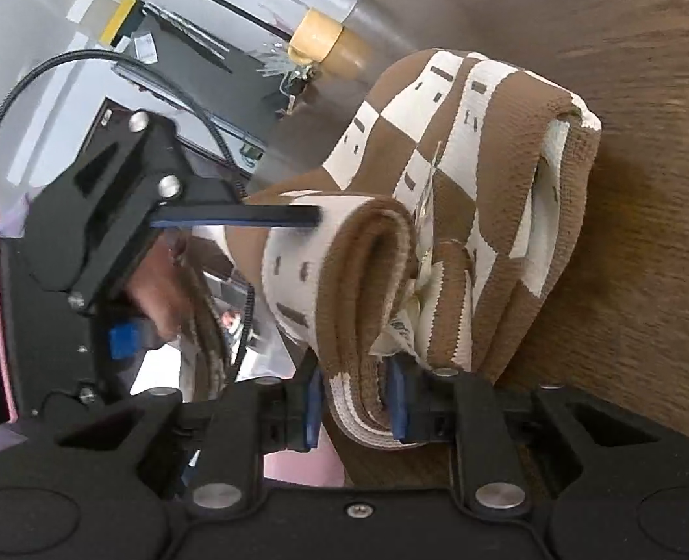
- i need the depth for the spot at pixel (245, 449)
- 7.0 centimetres
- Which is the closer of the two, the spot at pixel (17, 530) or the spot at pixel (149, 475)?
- The spot at pixel (17, 530)
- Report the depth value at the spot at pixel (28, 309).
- 15.8 centimetres
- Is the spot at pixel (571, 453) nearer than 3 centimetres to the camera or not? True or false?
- False
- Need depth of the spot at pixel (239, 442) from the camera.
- 7.1 centimetres
